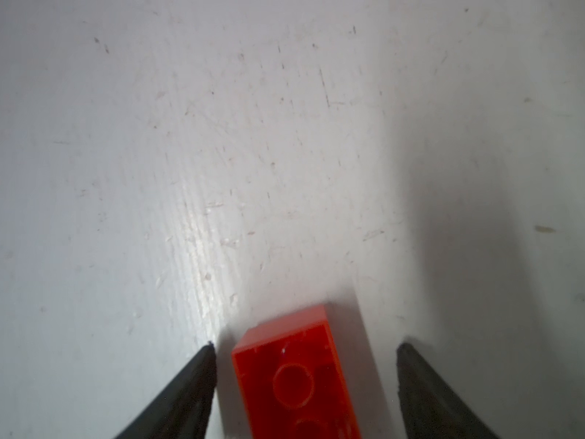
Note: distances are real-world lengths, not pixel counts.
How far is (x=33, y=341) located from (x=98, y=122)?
89 millimetres

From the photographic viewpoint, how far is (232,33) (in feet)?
0.363

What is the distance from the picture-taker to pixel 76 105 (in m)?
0.114

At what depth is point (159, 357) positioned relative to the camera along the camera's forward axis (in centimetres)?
10.3

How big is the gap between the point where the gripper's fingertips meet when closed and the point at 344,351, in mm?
16

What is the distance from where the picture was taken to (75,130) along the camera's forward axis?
0.113m

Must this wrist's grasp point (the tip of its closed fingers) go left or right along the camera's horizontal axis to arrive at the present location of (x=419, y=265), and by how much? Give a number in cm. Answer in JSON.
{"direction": "right", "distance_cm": 4.7}

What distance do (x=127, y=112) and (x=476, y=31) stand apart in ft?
0.514

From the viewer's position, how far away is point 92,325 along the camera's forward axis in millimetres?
106

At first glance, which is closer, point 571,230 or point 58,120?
point 571,230

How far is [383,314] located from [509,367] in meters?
0.052

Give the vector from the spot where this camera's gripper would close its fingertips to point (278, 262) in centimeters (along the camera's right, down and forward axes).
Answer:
(-1.0, -3.3, 0.7)

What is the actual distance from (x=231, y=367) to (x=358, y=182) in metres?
0.085

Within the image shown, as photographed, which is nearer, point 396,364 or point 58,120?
point 396,364

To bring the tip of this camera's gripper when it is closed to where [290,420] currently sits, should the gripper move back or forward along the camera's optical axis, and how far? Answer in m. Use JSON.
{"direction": "back", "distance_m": 0.017}

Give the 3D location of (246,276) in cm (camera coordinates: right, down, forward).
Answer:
(-1.8, 2.2, 10.2)

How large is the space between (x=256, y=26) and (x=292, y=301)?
0.114 meters

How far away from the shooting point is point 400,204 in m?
0.099

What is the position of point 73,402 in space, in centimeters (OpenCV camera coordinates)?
(-8.7, 6.8, 10.4)

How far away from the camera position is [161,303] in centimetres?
10.4

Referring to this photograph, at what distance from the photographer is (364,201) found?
10.1 cm

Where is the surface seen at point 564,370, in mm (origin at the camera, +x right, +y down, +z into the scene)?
(106, 55, 89)

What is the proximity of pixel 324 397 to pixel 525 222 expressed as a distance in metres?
0.101

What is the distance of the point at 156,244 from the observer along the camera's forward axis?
106 mm
